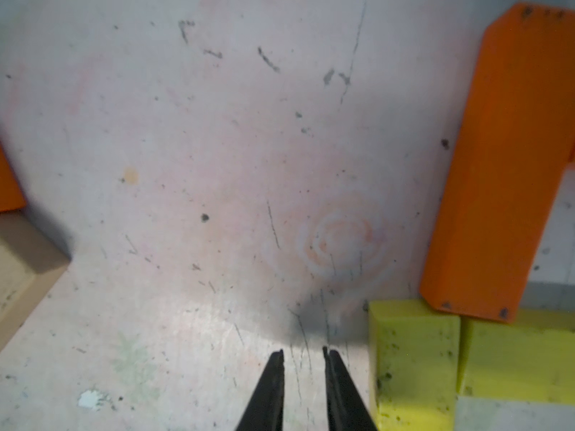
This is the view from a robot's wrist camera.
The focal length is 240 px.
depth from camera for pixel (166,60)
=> approx. 9.5 cm
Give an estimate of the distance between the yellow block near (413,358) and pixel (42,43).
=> approx. 17.9 cm
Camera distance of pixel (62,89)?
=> approx. 10.0 cm
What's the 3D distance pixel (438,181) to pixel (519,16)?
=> approx. 4.8 cm
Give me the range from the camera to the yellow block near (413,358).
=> approx. 8.8 cm
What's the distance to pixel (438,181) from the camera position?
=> approx. 9.0 cm
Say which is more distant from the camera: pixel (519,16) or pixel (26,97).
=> pixel (26,97)
